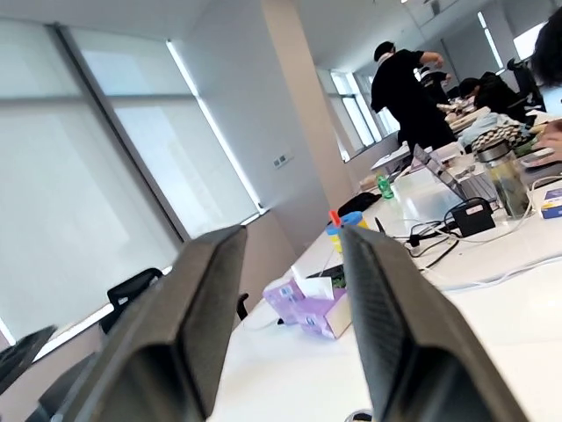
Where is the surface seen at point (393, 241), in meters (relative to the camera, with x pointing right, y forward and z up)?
(0.030, 0.075, -0.005)

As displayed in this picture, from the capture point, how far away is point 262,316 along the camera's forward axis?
88.0 cm

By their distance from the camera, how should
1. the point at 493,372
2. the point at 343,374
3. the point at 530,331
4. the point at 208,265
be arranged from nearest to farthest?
the point at 493,372, the point at 208,265, the point at 530,331, the point at 343,374

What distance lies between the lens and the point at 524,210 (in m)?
0.598

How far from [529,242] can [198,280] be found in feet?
2.211

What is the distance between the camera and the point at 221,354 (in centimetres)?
7.5

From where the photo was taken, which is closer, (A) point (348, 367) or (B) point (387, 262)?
(B) point (387, 262)

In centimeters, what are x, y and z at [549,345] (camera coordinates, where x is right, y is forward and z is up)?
(32.3, 31.9, -14.8)

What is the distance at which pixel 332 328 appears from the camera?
0.556 meters

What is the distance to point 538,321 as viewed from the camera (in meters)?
0.357

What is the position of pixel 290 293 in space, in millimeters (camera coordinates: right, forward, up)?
(13, 676, -176)

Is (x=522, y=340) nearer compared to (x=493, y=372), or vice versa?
(x=493, y=372)

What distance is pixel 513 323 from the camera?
37.7 cm

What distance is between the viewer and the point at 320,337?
59.9 cm

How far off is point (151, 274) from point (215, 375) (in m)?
1.778

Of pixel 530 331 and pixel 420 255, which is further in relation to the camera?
pixel 420 255

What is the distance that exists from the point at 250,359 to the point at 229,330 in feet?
2.174

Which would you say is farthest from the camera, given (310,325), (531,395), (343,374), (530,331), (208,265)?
(310,325)

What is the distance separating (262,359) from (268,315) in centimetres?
22.6

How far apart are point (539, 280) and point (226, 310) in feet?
1.793

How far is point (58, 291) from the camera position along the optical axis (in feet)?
5.030

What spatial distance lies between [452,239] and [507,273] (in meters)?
0.212

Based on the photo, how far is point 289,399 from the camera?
468 millimetres
